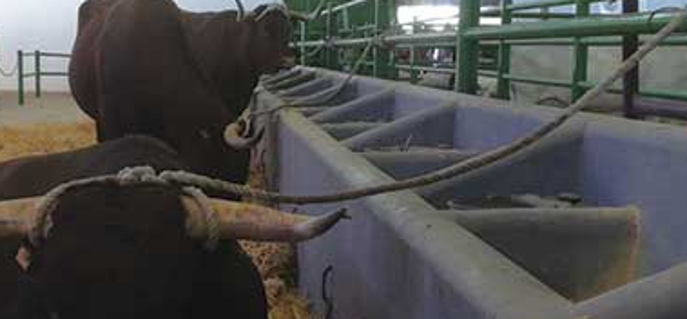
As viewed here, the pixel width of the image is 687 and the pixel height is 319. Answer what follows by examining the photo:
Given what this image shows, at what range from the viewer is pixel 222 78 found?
906cm

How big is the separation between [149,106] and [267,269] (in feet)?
7.81

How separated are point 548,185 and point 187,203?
1474mm

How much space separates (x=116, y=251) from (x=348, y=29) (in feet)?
37.4

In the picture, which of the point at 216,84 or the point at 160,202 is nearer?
the point at 160,202

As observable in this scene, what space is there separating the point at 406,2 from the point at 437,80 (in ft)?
27.6

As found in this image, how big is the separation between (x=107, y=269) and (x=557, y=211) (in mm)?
1193

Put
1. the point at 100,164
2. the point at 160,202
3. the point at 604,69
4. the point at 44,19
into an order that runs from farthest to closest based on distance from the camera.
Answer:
the point at 44,19 > the point at 604,69 > the point at 100,164 > the point at 160,202

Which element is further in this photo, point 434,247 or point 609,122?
point 609,122

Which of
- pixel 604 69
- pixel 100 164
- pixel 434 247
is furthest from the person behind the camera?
pixel 604 69

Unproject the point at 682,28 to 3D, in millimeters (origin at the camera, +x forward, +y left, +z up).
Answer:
(3341, -1017, 395)

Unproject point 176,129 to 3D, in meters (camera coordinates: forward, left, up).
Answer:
(7.07, 1.11, 0.20)

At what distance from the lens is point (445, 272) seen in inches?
82.5

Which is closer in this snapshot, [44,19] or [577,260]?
[577,260]

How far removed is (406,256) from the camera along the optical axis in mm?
2475

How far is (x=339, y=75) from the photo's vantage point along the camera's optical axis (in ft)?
33.3

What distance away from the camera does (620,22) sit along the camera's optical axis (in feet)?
12.3

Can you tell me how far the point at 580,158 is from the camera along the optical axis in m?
3.70

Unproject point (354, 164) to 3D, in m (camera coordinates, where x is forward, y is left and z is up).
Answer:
(3.72, -0.04, -0.02)

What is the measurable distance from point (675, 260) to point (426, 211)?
2.29ft

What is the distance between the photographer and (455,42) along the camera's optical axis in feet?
22.1

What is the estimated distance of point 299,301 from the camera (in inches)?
173

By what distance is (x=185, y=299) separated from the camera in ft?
8.64
